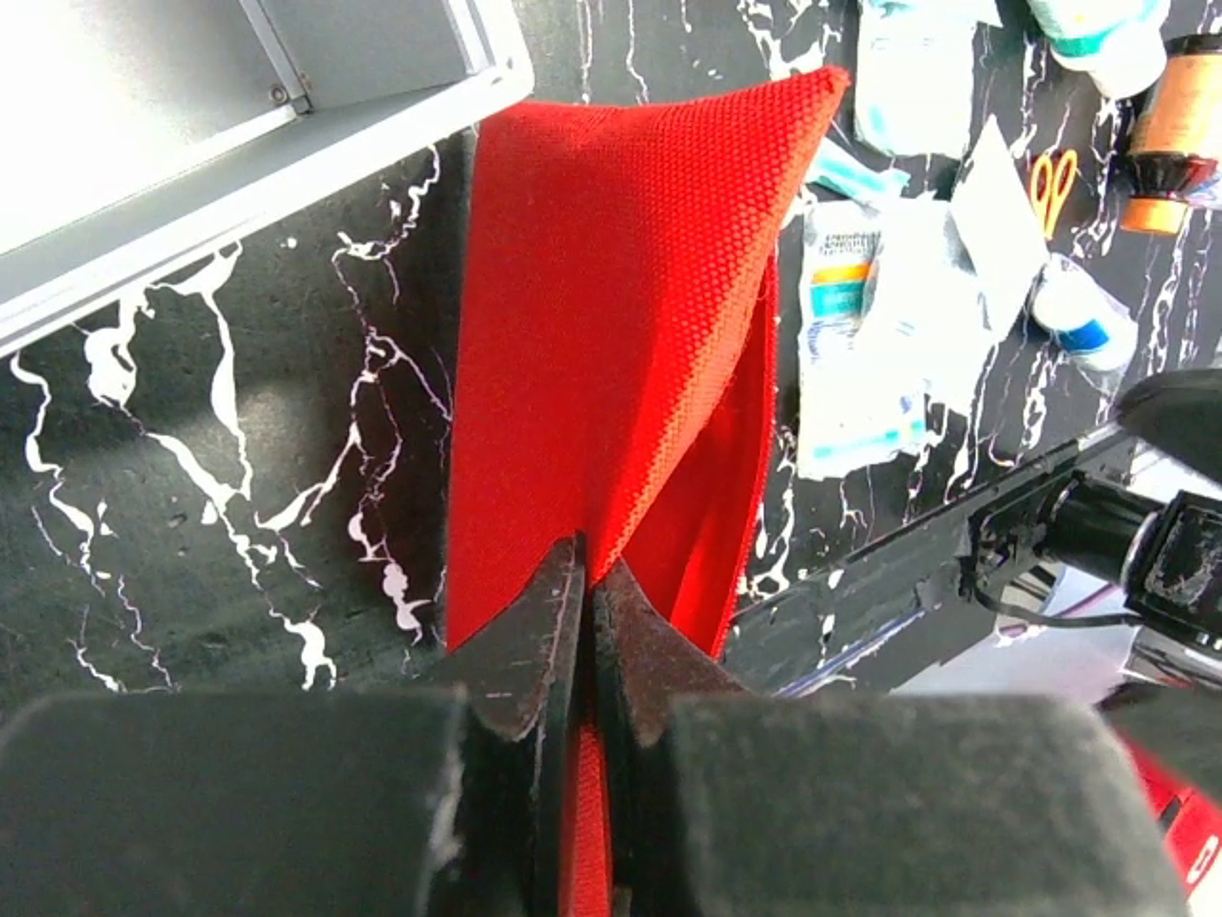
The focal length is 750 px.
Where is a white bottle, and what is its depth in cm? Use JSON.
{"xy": [1110, 39], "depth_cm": 33.3}
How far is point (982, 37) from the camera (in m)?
0.337
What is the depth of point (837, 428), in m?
0.345
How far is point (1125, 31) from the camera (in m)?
0.330
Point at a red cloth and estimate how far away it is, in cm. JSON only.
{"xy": [617, 342], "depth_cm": 12.6}
